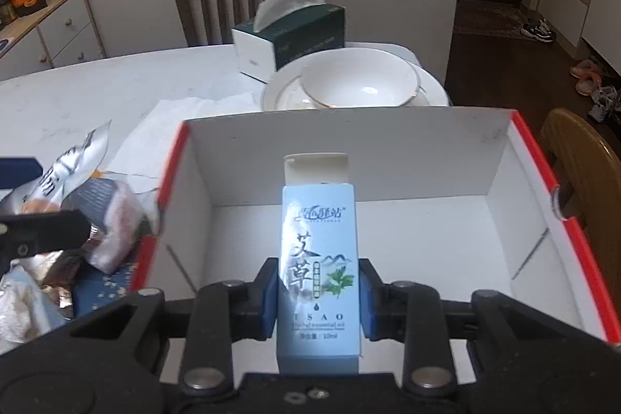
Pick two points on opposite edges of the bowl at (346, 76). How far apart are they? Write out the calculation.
Real size ≈ 11.8 cm
Edge pixels: (300, 78), (419, 76)
Size in the image = √((419 - 300)² + (78 - 76)²) = 119 px
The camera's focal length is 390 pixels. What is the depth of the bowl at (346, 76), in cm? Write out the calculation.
Distance = focal length × real size / size in the image = 390 × 11.8 / 119 = 38.7 cm
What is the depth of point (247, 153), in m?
0.323
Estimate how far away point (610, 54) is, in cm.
167.0
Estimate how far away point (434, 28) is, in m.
1.238
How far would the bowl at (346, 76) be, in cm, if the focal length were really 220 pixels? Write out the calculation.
Distance = focal length × real size / size in the image = 220 × 11.8 / 119 = 21.8 cm
